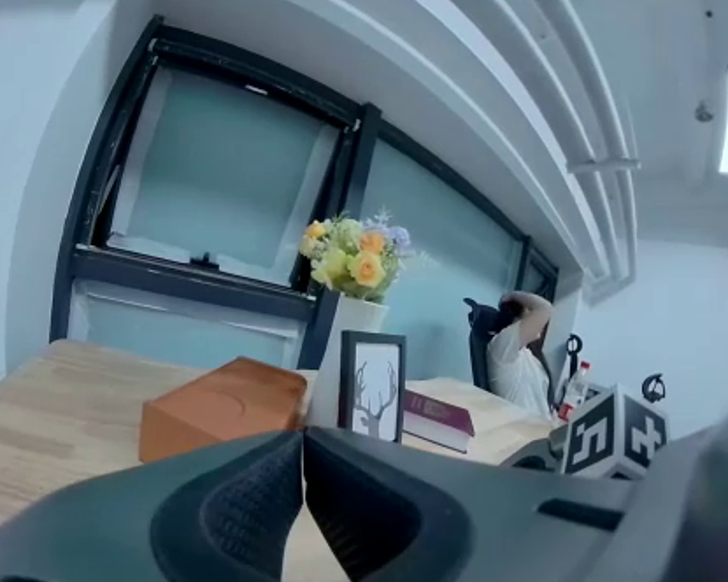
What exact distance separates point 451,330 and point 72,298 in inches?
75.35

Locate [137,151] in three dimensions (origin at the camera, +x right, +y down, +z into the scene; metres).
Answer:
(-0.762, -0.517, 0.659)

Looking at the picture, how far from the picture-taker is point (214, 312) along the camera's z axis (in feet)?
2.714

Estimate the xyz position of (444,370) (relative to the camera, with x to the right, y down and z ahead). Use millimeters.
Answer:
(552, 526, 1750)

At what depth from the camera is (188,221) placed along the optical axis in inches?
32.46

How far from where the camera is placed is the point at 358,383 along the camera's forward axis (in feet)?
1.135

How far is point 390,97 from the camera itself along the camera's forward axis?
96.9 centimetres

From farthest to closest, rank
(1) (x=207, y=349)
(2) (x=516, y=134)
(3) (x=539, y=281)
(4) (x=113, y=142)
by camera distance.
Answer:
(3) (x=539, y=281) → (2) (x=516, y=134) → (1) (x=207, y=349) → (4) (x=113, y=142)

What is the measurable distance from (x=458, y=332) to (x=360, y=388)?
1575 mm

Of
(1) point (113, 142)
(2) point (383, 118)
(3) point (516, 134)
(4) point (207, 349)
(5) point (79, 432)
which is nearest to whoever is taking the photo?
(5) point (79, 432)

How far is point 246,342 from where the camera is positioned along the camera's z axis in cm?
91.6

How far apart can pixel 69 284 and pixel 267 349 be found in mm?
736

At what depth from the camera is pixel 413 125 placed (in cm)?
113.6

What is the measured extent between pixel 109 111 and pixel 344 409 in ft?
3.317

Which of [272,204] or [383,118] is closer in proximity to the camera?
[272,204]

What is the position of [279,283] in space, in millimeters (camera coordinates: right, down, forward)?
(-355, -36, 1083)

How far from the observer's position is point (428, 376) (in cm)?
165.1

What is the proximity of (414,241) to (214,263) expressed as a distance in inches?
38.86

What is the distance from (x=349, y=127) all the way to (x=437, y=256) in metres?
0.853

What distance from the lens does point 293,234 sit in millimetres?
1083

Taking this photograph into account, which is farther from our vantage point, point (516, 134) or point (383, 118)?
point (516, 134)

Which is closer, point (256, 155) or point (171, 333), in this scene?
point (171, 333)

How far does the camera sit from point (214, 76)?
67.2cm
